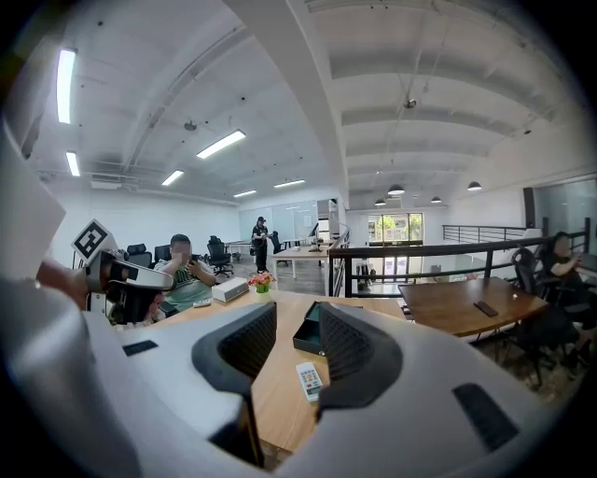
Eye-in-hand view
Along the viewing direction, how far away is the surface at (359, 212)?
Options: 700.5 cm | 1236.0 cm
700.5 cm
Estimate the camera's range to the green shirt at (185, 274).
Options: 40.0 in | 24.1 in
40.0 in
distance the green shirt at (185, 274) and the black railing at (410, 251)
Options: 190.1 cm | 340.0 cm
190.1 cm
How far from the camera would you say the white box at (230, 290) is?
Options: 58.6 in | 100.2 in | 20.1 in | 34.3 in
34.3 in
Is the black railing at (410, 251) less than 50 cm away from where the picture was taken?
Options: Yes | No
No
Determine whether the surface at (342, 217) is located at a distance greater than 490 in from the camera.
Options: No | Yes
No
